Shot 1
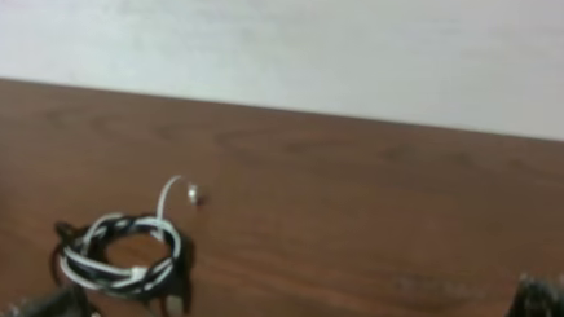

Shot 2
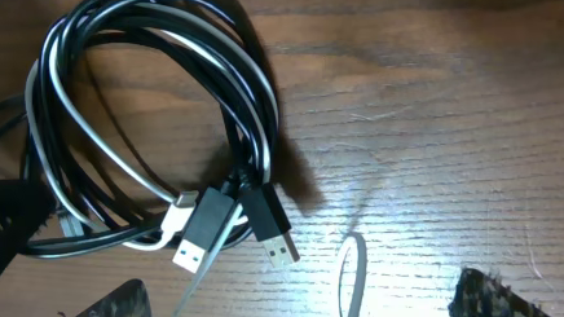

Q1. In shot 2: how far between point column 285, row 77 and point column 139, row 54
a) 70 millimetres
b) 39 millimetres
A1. a) 70 millimetres

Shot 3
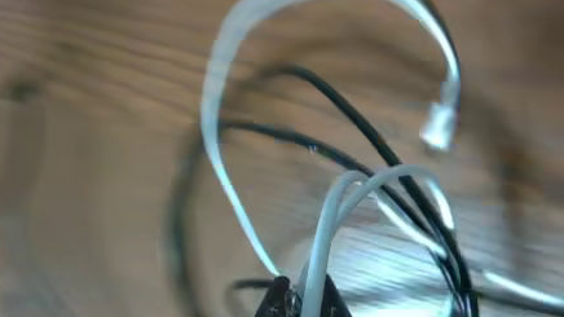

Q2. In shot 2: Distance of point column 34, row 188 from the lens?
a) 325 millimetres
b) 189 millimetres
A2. b) 189 millimetres

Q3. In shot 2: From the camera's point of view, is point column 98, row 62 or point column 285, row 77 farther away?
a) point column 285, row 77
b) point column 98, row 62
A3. b) point column 98, row 62

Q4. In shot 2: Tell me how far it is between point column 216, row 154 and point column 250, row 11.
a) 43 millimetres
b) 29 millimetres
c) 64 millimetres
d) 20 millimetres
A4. c) 64 millimetres

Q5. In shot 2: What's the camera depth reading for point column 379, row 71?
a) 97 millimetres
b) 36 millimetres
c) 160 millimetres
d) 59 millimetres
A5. c) 160 millimetres

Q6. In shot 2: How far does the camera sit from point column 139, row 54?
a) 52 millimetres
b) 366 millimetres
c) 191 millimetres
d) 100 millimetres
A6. c) 191 millimetres

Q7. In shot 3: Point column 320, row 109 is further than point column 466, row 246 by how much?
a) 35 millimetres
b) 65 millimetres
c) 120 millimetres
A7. a) 35 millimetres

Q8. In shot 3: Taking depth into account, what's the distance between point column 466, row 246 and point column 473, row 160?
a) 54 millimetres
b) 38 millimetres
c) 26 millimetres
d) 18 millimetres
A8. b) 38 millimetres

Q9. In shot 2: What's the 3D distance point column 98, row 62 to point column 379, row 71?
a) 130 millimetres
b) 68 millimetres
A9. a) 130 millimetres

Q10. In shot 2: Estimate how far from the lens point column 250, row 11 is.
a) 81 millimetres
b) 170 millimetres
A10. b) 170 millimetres

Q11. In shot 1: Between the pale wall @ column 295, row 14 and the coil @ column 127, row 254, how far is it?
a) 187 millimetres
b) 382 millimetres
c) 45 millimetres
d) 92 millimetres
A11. b) 382 millimetres

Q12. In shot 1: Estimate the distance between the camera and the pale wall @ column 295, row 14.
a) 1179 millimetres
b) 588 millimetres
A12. b) 588 millimetres

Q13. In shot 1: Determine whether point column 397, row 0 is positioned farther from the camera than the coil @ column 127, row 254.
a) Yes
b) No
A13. a) Yes

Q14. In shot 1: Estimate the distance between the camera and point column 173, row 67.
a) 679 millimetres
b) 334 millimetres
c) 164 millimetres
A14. a) 679 millimetres

